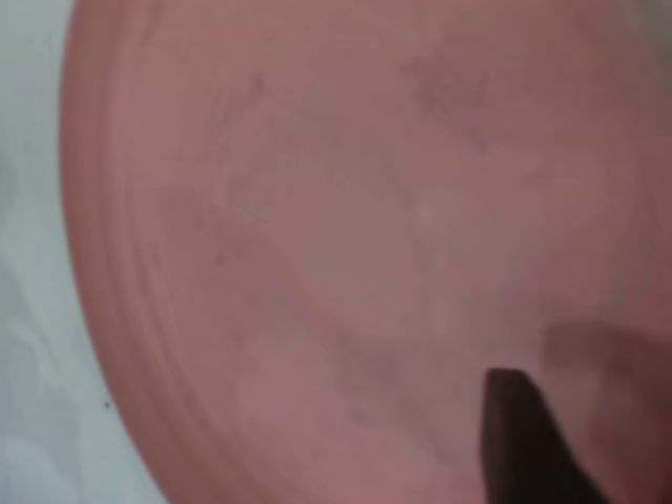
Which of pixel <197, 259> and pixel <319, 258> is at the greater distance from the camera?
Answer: Pixel <197, 259>
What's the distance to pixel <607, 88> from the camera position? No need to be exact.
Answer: Roughly 114 millimetres
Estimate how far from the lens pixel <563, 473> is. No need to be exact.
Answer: Roughly 86 millimetres
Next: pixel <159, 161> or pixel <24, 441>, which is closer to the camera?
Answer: Pixel <159, 161>
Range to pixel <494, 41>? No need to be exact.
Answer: Roughly 126 millimetres
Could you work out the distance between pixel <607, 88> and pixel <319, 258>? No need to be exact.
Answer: Roughly 84 millimetres
